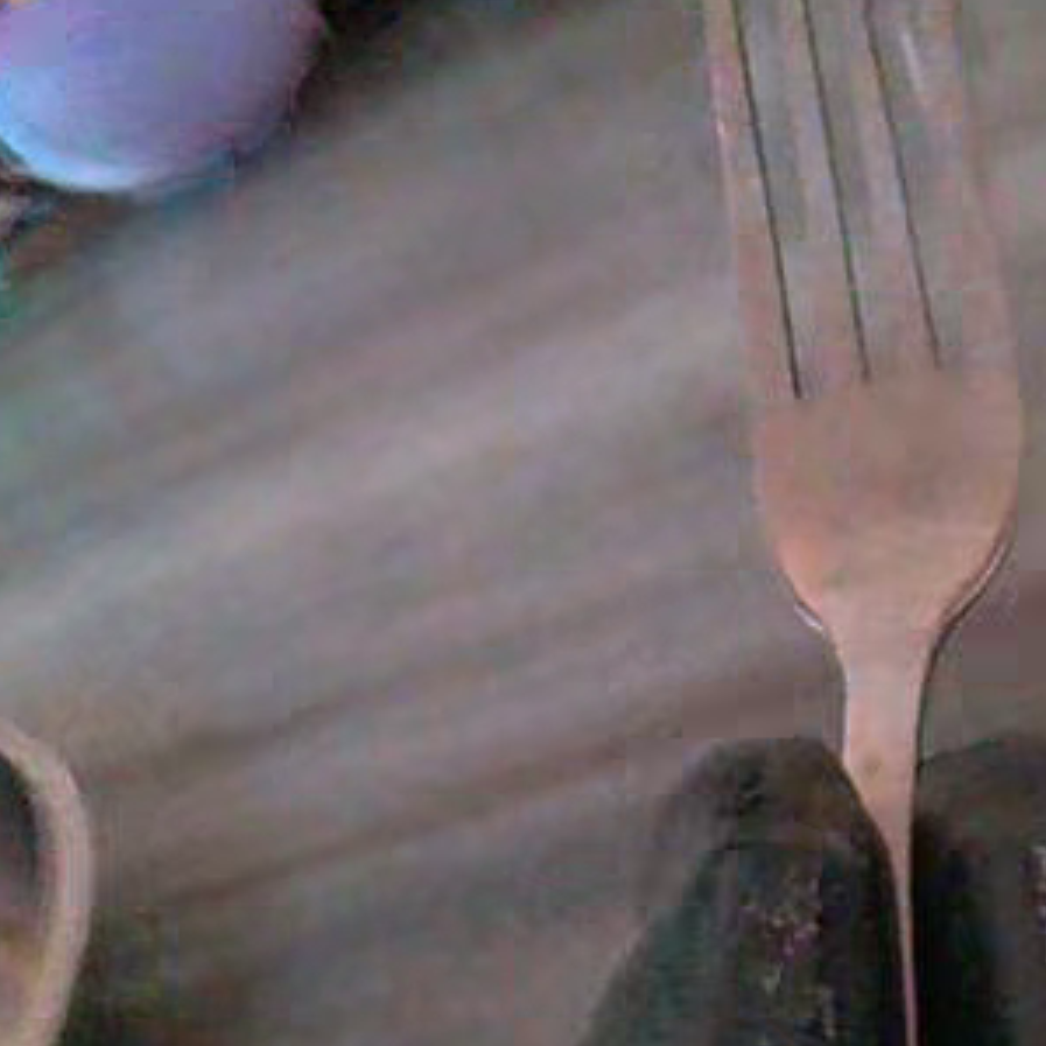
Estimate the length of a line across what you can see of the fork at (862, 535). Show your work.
Physical size ≈ 1.9 cm
Edge pixels: (774, 546), (1010, 519)
Size in pixels = √((1010 − 774)² + (546 − 519)²) = 238 px
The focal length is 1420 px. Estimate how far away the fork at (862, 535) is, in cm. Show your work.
Distance = focal length × physical size ÷ size in pixels = 1420 × 1.9 ÷ 238 = 11.3 cm
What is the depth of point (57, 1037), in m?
0.156
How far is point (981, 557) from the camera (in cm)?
11.3
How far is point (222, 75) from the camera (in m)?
0.434
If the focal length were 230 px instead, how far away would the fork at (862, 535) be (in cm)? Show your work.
Distance = focal length × physical size ÷ size in pixels = 230 × 1.9 ÷ 238 = 1.8 cm
